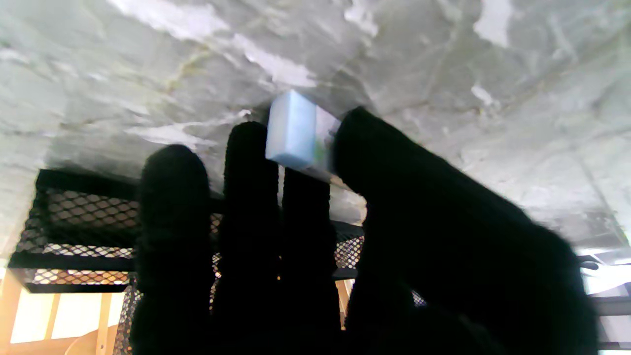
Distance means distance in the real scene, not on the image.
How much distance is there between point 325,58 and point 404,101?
0.109 ft

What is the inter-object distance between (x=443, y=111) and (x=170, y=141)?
4.00 inches

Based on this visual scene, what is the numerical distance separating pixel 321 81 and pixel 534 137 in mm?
103

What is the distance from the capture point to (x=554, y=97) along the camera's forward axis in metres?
0.09

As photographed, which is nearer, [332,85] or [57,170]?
[332,85]

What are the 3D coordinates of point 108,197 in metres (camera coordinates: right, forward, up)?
(-0.094, 0.125, -0.009)

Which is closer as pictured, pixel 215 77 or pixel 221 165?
pixel 215 77

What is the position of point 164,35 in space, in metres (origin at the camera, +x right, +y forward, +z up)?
(-0.034, 0.063, 0.034)

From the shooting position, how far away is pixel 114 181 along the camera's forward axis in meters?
0.13

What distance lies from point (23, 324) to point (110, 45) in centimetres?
41.0

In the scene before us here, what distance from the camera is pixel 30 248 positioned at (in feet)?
0.36

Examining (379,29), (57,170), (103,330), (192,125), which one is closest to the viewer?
(379,29)

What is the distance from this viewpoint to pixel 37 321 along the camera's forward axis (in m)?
0.30

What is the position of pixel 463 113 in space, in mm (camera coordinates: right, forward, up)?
(56, 98, 24)

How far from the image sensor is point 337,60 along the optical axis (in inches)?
2.87

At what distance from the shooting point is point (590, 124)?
111 millimetres

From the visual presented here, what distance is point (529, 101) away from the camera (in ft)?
0.31

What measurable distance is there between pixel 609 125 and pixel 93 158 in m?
0.22

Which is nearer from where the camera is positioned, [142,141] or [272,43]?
[272,43]

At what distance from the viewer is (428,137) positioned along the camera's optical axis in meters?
0.11

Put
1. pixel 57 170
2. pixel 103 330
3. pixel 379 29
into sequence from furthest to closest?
pixel 103 330 > pixel 57 170 > pixel 379 29

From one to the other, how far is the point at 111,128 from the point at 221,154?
0.04 m

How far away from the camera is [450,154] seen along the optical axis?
126mm
